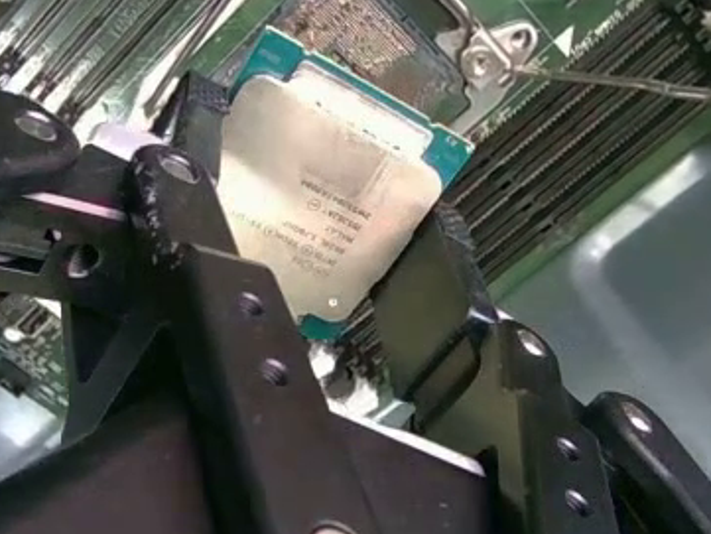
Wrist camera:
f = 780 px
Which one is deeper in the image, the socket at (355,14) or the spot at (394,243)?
It would be the socket at (355,14).
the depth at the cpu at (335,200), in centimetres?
About 14.8 cm.
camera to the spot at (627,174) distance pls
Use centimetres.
About 24.2 cm.
